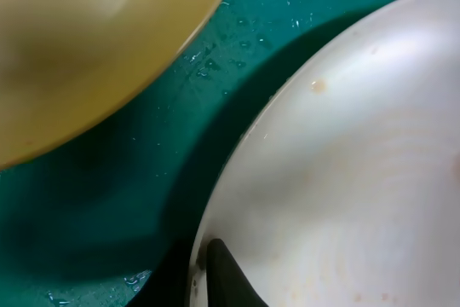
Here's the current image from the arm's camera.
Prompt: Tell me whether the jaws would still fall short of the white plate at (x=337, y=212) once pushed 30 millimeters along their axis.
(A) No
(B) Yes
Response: (A) No

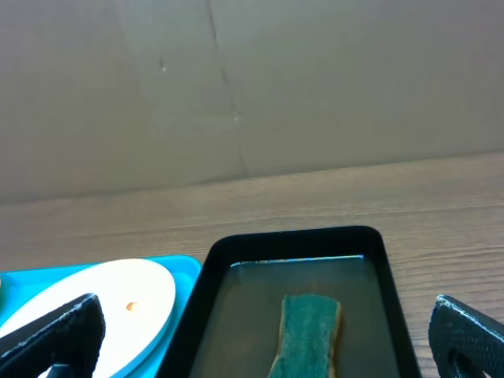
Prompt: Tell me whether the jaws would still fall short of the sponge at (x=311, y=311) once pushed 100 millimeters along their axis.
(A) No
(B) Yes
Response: (B) Yes

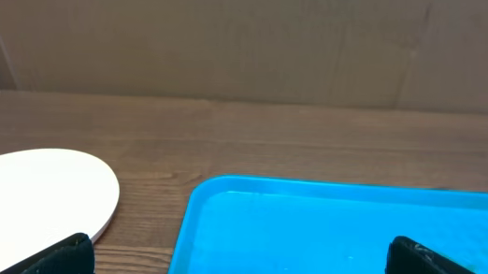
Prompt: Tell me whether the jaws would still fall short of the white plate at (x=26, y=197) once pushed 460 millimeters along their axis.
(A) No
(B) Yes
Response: (A) No

